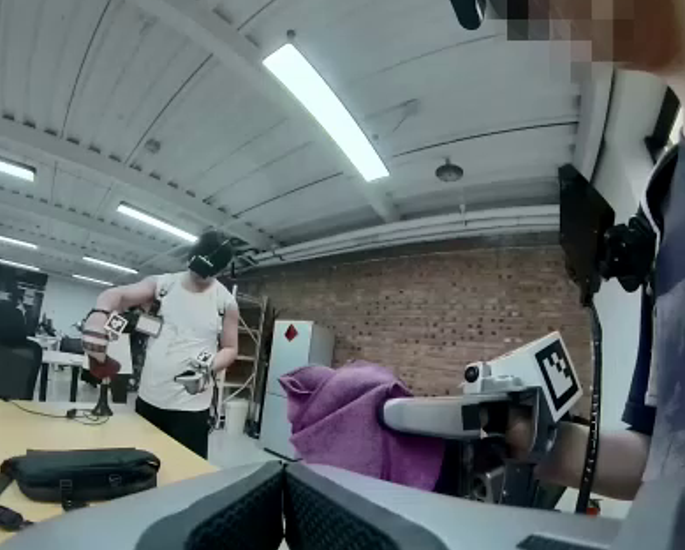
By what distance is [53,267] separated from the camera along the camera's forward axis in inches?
139.04

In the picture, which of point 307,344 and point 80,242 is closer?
point 307,344

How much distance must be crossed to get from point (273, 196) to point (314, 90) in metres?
1.783

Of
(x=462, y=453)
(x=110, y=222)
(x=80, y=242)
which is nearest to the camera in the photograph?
(x=462, y=453)

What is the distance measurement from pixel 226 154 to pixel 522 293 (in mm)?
3085

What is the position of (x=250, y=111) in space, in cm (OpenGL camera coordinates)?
(-64.9, 131.3, -193.7)

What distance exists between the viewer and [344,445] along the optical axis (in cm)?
17.4

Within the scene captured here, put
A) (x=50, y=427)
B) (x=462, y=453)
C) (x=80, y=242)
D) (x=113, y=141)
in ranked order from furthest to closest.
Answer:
(x=80, y=242)
(x=113, y=141)
(x=50, y=427)
(x=462, y=453)

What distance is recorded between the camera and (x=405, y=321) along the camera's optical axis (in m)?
2.896

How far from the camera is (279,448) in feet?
7.889

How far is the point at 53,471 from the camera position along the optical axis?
0.224 meters

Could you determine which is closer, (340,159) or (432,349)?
(340,159)

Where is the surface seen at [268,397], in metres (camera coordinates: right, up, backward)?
(-0.804, -1.373, -2.695)

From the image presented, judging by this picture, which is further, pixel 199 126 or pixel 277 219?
pixel 277 219

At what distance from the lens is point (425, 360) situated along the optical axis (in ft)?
8.705

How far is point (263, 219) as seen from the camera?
3.553 m

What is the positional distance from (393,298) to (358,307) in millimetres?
438

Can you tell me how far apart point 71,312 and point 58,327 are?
0.405 meters

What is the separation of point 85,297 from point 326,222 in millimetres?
5153

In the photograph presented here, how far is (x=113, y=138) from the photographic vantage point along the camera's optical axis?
6.263 feet

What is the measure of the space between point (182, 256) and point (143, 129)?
2.969m

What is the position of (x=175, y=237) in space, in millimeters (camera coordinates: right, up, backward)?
(-2802, 766, -4051)

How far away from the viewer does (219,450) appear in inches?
91.16
